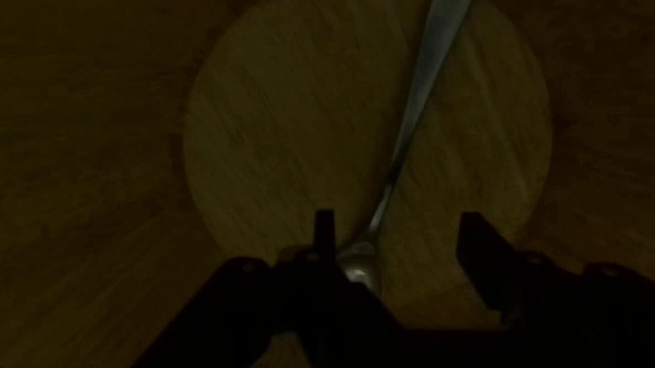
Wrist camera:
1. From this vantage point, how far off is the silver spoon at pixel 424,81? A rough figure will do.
about 16 centimetres
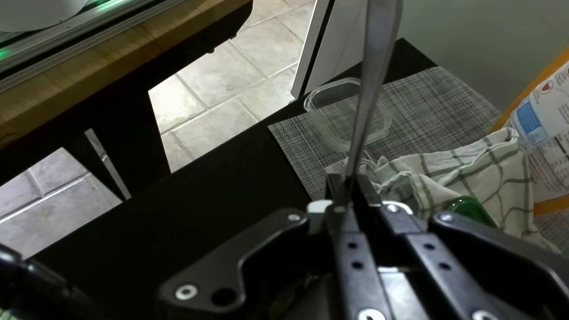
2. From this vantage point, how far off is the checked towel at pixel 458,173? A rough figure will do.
about 32 centimetres
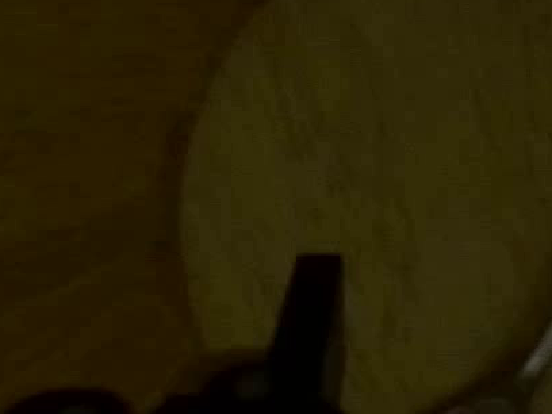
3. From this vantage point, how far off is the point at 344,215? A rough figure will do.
about 22 centimetres
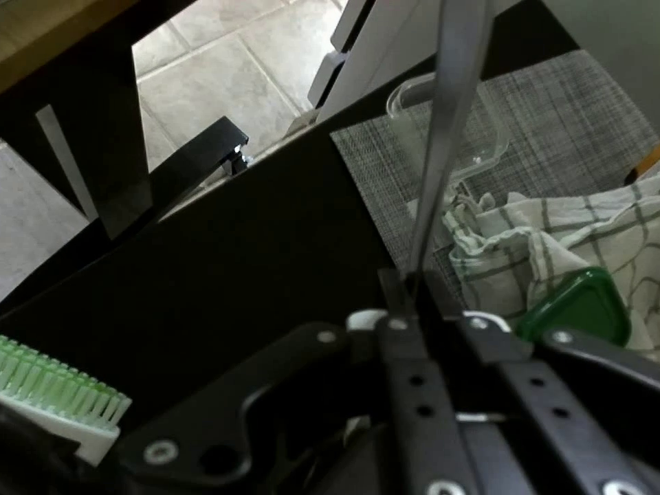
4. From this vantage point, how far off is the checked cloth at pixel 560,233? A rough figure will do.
about 39 centimetres
